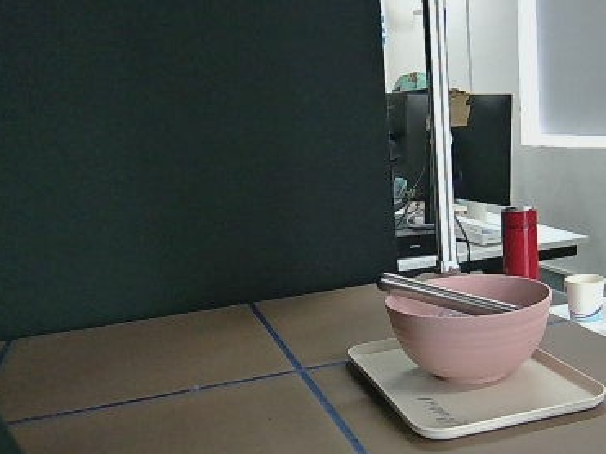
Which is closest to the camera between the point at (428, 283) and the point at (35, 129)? The point at (428, 283)
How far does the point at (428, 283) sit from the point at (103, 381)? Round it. 18 in
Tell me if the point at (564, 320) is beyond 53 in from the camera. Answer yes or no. No
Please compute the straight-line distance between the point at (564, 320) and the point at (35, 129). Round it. 35 in
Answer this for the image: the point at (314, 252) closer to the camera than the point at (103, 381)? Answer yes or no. No
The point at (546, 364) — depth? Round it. 35 in
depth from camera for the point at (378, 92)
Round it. 55 in
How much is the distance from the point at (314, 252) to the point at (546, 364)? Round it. 23 in
